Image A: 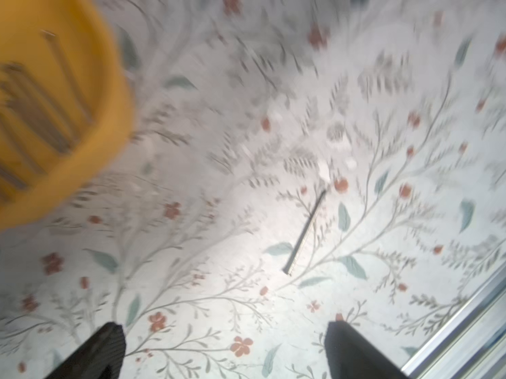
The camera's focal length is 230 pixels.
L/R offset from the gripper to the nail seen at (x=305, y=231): 7.1 cm right
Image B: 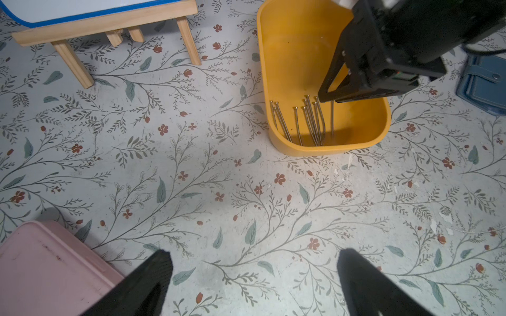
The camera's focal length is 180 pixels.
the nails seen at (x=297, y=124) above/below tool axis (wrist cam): 0.3 cm up
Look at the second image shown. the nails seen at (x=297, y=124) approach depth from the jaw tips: 21.9 cm
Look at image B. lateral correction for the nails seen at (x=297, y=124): Right
